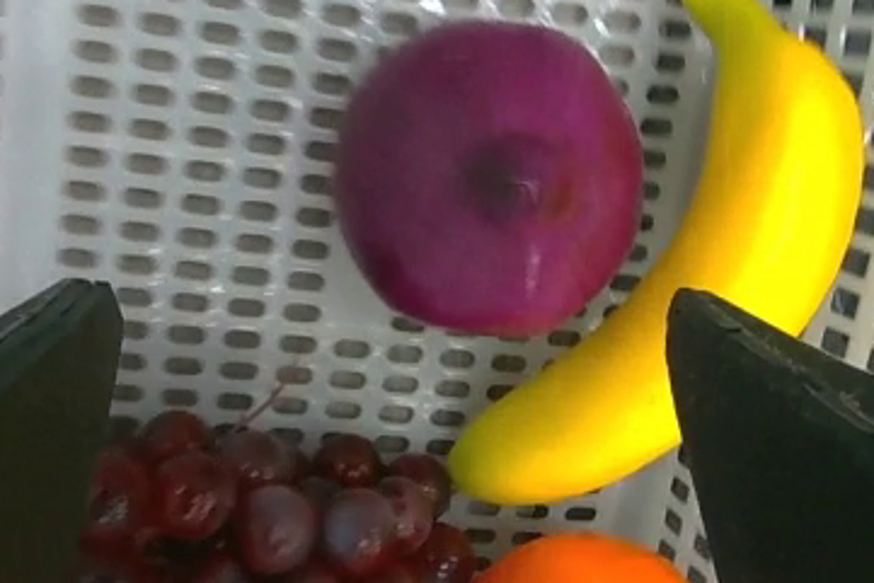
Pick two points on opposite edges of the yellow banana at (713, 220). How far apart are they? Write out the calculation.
Real size ~ 12.5 cm
Opposite edges: (579, 492), (803, 41)
Apparent size = sqrt((803 - 579)**2 + (492 - 41)**2) = 504 px
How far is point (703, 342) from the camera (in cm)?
13.0
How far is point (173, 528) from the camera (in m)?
0.224
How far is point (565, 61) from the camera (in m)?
0.223
